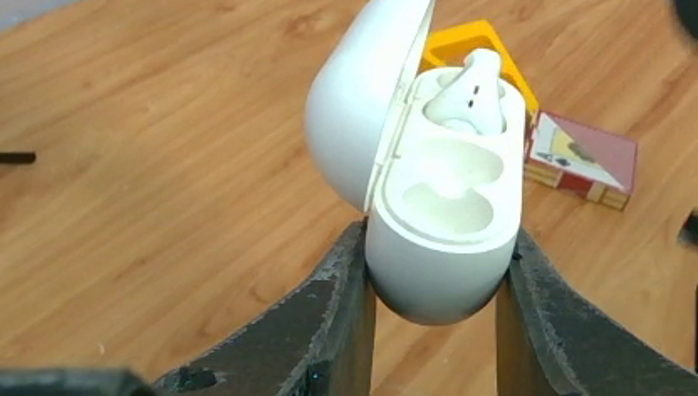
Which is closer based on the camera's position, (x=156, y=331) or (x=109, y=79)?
(x=156, y=331)

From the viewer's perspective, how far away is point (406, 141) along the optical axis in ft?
0.390

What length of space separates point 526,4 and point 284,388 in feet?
2.394

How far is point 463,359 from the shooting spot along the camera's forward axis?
1.537 ft

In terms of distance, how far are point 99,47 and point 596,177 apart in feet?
1.388

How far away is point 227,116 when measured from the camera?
0.591 meters

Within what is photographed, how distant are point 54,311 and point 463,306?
0.409 meters

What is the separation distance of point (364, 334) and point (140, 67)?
54.0 centimetres

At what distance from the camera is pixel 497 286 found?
11.5 cm

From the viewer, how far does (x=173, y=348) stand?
0.460m

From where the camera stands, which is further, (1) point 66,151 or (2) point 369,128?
(1) point 66,151

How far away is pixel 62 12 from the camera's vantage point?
65.3 centimetres

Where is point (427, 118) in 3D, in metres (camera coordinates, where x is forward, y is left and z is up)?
(0.126, -0.014, 0.014)

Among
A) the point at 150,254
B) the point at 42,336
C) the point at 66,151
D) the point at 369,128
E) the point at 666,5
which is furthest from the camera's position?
the point at 666,5

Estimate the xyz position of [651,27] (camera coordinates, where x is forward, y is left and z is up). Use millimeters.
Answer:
(738, -327, 183)

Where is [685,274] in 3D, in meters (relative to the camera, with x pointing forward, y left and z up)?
(0.528, -0.256, -0.059)

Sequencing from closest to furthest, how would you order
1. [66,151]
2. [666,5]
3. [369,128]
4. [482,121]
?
[369,128], [482,121], [66,151], [666,5]

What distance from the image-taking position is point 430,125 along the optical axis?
123mm

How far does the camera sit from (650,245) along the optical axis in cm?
54.3

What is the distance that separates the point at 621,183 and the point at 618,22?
0.864 feet

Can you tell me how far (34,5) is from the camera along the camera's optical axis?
0.643 metres

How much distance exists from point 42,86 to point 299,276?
0.264m

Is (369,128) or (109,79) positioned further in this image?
(109,79)
